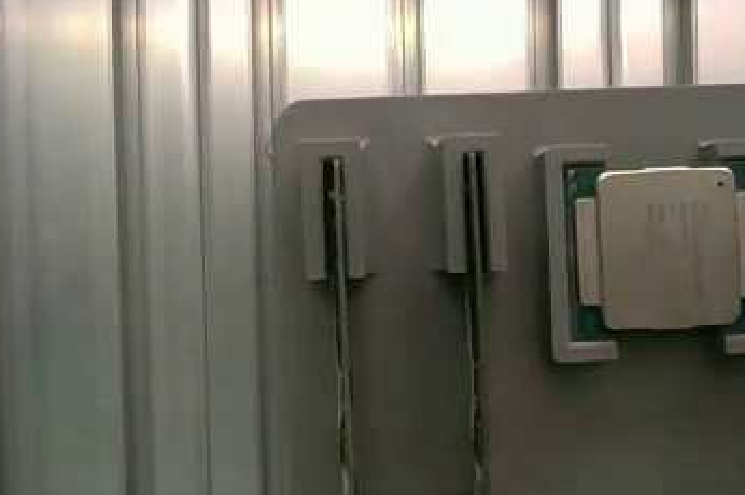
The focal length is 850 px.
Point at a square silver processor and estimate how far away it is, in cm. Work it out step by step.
Location: (668, 218)
Edges: (666, 168), (673, 327)
Apparent size = √((673 − 666)² + (327 − 168)²) = 159 px
Actual size ≈ 4.2 cm
Depth = focal length × actual size ÷ apparent size = 850 × 4.2 ÷ 159 = 22.5 cm
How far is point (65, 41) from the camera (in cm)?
24.4
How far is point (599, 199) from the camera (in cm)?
22.5
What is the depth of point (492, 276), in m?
0.24
